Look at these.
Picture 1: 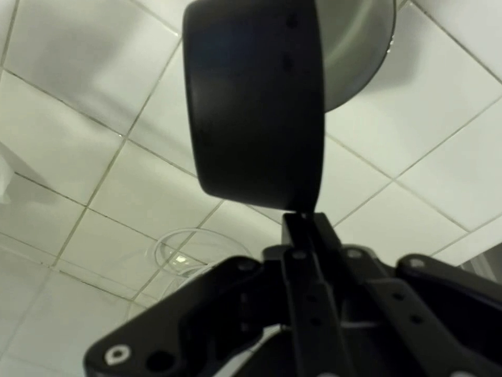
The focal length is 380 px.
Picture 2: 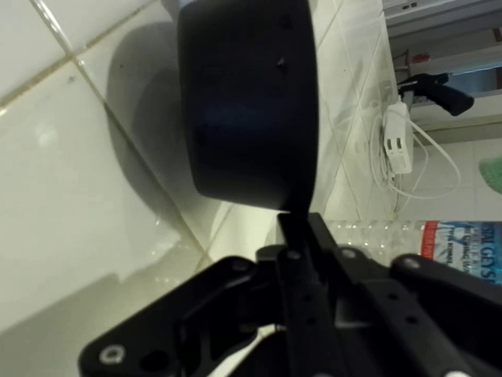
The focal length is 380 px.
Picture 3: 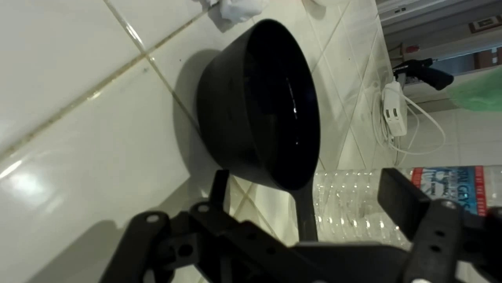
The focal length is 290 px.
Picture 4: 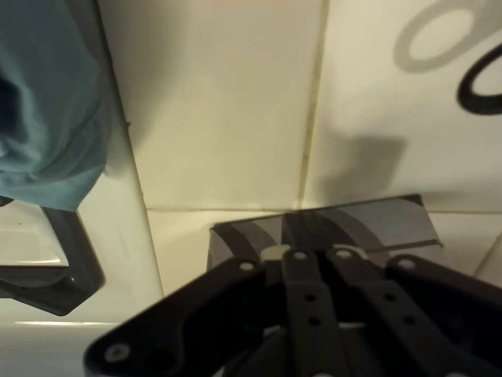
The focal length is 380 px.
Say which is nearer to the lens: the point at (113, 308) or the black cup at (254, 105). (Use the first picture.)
The black cup at (254, 105)
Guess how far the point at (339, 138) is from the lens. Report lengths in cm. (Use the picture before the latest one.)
37.3 centimetres
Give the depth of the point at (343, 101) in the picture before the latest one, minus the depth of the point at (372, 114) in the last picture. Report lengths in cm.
22.5 centimetres
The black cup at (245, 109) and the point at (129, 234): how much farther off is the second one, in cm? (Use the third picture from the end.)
4.1 centimetres
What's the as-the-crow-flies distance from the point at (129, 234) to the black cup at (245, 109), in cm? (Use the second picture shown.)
7.8 centimetres
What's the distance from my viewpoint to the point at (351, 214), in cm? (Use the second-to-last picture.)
23.1 centimetres
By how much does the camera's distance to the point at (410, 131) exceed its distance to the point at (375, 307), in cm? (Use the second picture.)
53.8 centimetres
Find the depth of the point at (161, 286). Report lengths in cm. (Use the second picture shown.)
17.6 centimetres
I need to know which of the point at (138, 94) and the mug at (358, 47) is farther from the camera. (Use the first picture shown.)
The point at (138, 94)
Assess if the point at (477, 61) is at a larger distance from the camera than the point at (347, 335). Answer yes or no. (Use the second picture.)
Yes
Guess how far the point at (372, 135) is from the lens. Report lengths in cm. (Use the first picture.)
35.0 centimetres
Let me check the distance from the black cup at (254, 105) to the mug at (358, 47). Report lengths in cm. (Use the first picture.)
10.8 centimetres
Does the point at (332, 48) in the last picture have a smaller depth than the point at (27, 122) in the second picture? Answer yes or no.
No
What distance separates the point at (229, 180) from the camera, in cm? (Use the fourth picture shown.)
20.3 centimetres
